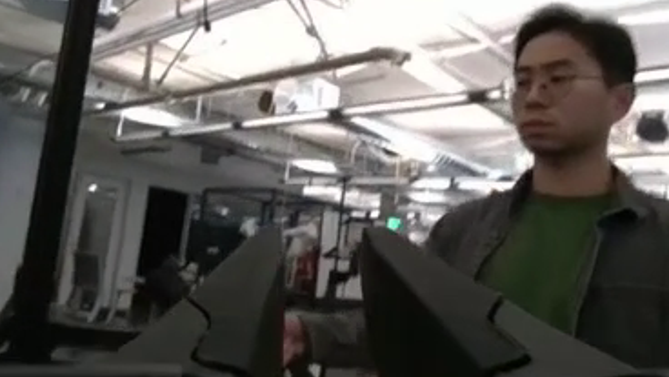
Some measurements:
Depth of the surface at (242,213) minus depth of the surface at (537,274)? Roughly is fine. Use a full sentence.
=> Along the optical axis, the surface at (242,213) is offset behind the surface at (537,274) by 14 ft.
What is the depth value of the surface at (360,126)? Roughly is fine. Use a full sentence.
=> The surface at (360,126) sits 18 ft from the camera.
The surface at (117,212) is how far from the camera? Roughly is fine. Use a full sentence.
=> The surface at (117,212) is at a depth of 16 ft.
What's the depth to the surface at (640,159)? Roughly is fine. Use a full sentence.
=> Relative to the camera, the surface at (640,159) sits at a depth of 16 ft.
